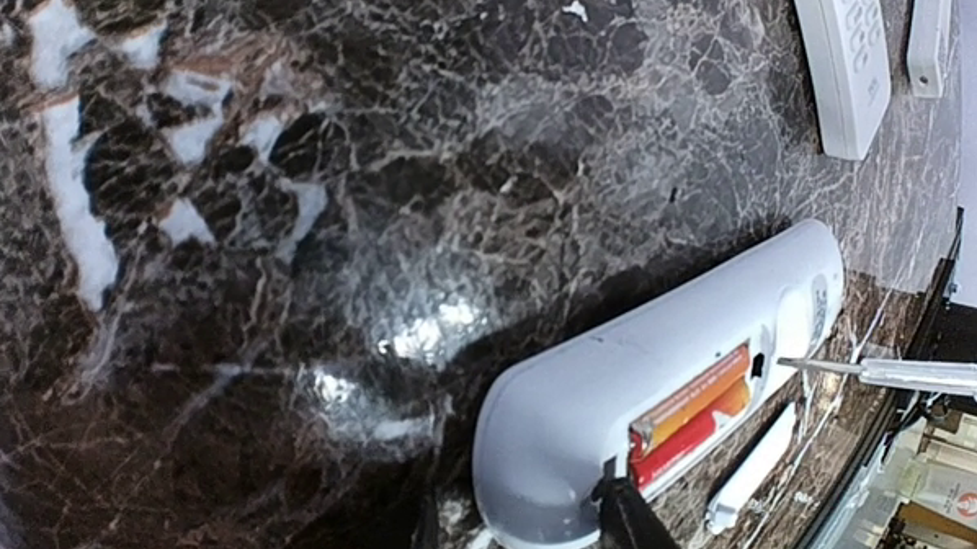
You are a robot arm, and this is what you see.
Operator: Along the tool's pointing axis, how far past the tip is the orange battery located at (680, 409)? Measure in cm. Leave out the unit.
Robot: 1.6
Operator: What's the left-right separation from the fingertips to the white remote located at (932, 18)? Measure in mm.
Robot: right 248
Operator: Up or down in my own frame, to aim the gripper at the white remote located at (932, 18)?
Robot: up
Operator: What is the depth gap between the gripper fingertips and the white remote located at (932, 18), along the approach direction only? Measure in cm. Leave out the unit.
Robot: 21.7
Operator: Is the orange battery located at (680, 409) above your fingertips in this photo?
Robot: yes
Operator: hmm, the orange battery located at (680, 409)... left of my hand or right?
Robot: right
